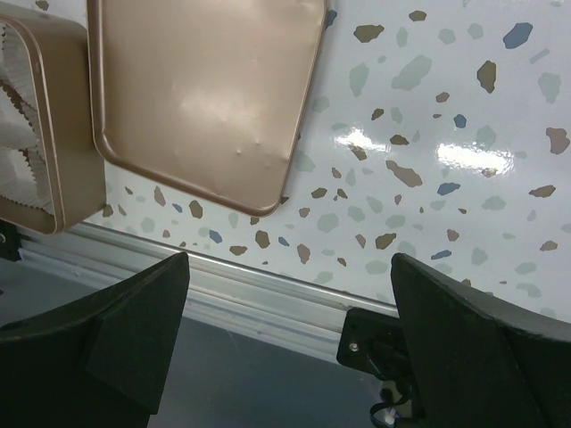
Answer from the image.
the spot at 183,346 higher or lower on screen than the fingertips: lower
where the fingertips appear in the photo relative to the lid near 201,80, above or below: below
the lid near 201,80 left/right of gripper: left
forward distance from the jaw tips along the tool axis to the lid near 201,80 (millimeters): 180
